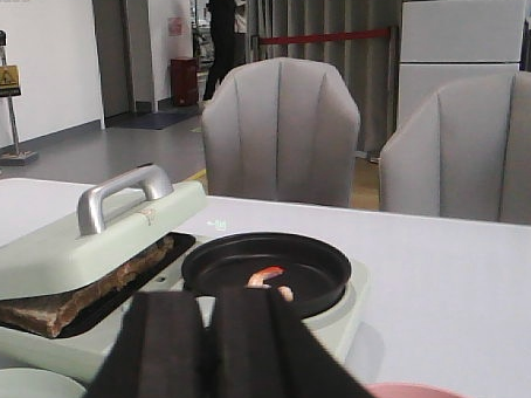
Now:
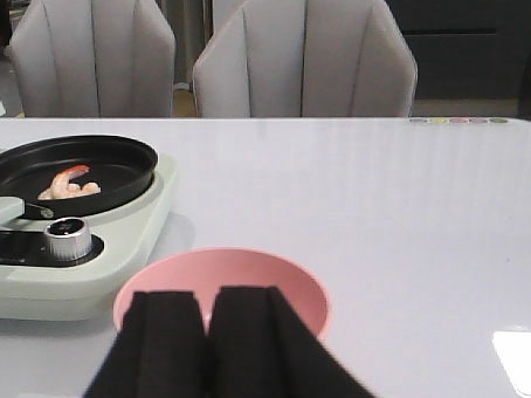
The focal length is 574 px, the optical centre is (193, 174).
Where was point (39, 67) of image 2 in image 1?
[225, 139]
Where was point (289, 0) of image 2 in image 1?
[492, 88]
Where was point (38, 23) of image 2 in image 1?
[228, 98]
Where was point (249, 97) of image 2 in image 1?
[441, 187]
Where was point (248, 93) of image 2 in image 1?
[439, 182]
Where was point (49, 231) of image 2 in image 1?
hidden
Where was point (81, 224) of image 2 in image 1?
hidden
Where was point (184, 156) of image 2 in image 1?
[371, 255]
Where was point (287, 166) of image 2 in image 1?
[488, 281]
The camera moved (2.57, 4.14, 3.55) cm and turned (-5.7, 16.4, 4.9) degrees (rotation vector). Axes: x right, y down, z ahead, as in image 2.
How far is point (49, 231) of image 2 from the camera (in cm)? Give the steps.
Match in image 1: hidden, so can't triangulate
Depth by eye ~ 41.2 cm
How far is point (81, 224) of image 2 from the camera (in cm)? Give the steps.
Match in image 1: hidden, so can't triangulate
Depth by eye ~ 41.9 cm
